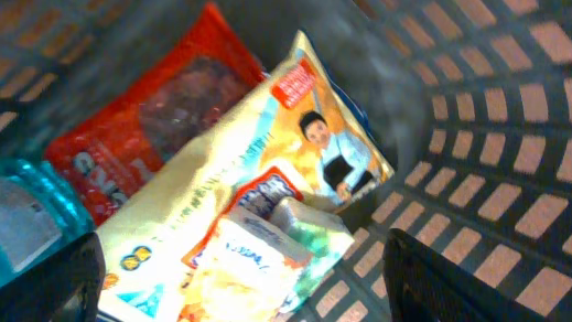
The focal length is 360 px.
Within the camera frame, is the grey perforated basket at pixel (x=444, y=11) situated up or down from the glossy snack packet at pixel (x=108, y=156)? Up
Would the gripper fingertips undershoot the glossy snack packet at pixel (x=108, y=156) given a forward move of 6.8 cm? Yes
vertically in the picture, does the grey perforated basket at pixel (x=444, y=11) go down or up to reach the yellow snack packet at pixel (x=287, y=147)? Down
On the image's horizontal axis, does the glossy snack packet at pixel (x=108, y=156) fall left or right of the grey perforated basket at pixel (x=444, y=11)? Left
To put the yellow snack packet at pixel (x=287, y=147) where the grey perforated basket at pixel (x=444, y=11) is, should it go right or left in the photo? Right
